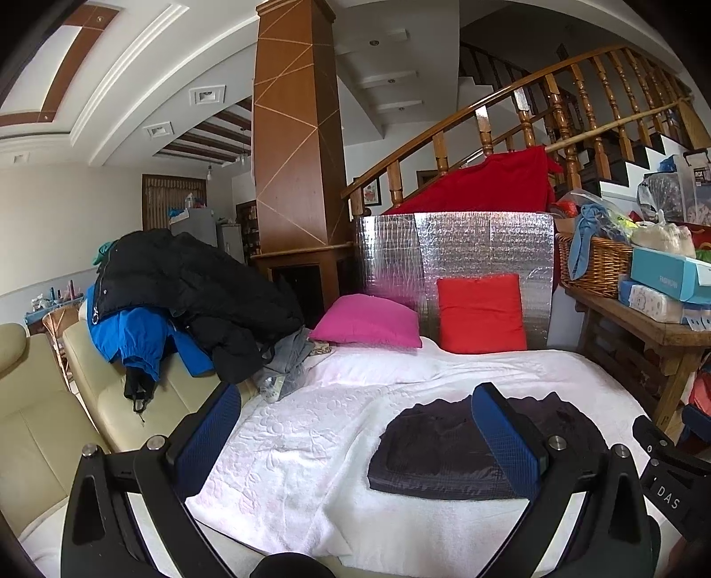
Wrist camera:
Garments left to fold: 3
Okay, how far behind the spot at (189, 298) does the spot at (228, 237) sit?
Close to 413.7 cm.
Out of the spot at (436, 449) and the pink pillow at (368, 320), which one is the farther away?
The pink pillow sits farther back.
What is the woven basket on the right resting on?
The woven basket is resting on a wooden table.
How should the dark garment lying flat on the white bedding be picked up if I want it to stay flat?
Lift it evenly by two corners
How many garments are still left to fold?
There are 3 garments left to fold.
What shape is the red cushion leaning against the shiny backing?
Roughly square
